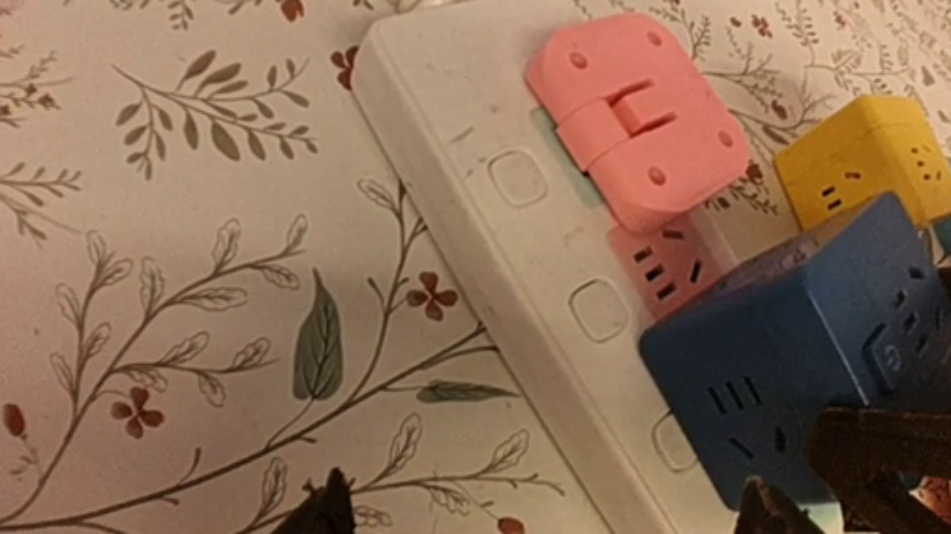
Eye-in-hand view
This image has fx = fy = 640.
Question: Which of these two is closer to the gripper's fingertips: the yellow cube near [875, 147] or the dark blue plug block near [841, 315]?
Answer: dark blue plug block

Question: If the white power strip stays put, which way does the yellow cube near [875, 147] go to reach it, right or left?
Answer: left

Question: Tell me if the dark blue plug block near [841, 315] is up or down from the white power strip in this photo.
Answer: down

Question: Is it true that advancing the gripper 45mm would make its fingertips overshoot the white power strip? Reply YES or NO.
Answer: NO

